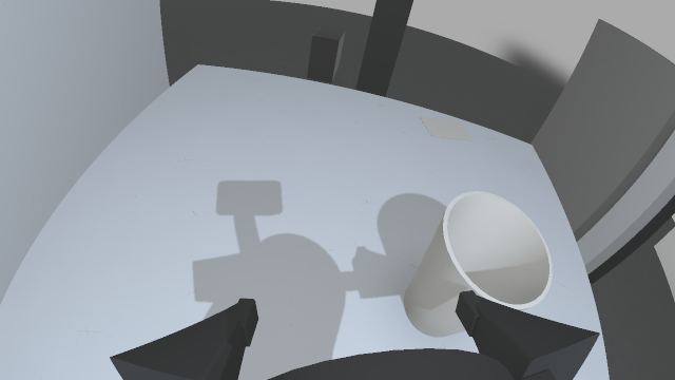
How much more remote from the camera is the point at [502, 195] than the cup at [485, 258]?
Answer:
13.8 centimetres
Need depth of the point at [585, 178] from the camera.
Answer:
104.1 centimetres
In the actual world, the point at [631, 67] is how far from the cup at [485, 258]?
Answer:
146.4 centimetres
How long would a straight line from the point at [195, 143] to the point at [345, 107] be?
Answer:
22.6 centimetres
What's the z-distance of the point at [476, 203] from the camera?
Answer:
19.1 centimetres
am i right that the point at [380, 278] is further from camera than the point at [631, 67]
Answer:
no
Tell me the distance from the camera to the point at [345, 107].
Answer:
42.6 centimetres
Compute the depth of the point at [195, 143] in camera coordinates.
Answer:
32.1 centimetres
